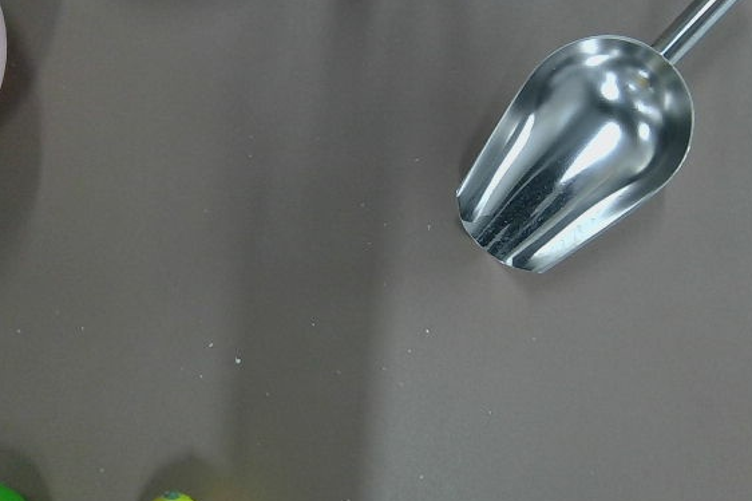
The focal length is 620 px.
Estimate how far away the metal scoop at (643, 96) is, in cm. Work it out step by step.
Physical size ≈ 8.1 cm
Opposite edges: (575, 41), (690, 133)
Size in pixels = √((690 - 575)² + (133 - 41)²) = 147 px
Depth = focal length · physical size / size in pixels = 620 · 8.1 / 147 = 34.2 cm
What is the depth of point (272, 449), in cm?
37.9
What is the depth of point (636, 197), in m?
0.352
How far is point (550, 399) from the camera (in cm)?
37.6
